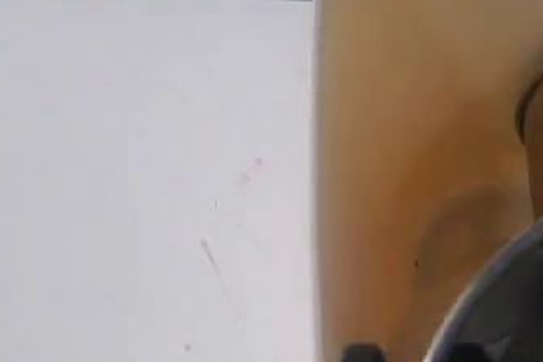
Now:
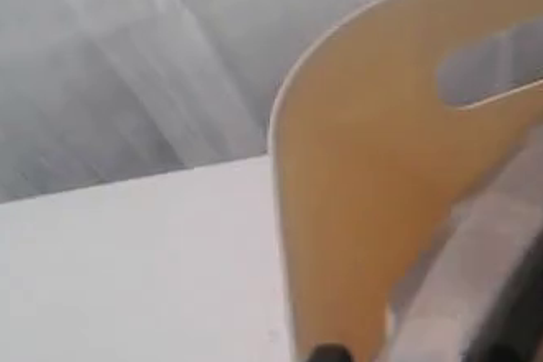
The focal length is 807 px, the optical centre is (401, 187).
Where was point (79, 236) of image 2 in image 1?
[49, 43]
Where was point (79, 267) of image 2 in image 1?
[45, 75]
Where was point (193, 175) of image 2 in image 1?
[182, 7]
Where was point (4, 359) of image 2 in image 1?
out of view
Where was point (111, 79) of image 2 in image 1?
out of view
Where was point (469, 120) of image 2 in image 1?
[507, 9]
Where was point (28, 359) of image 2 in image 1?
out of view
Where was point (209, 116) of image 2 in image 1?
out of view
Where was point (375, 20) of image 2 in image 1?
out of view
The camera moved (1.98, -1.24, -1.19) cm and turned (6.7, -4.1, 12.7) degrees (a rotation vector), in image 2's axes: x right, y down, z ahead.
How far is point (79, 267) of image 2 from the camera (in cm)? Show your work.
Same point in image 1: (45, 75)
Lens distortion: small
Without the rotation = (45, 75) rotated by (-6.7, 4.1, -12.7) degrees = (108, 243)
Parallax in x = 108 - 79 = 29 px
Pixels from centre = 108 - 401 = -293 px
Depth = (focal length * move right - pixels from centre * move ahead) / parallax = (807 * 1.98 - (-293) * (-1.19)) / 29 = (1597.86 - 348.67) / 29 = 1249.19 / 29 = 43.1 cm
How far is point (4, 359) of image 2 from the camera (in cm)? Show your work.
Same point in image 1: out of view, so can't triangulate
Depth by eye: about 39.3 cm
